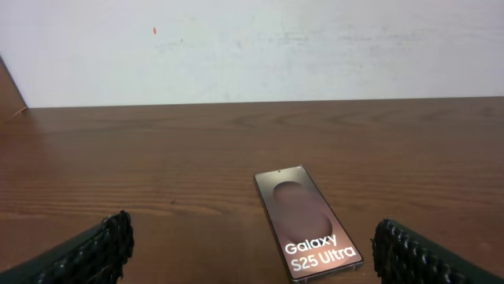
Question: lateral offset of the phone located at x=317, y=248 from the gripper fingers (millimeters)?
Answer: 65 millimeters right

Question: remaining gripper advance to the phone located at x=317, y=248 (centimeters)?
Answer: Roughly 11.3 centimeters

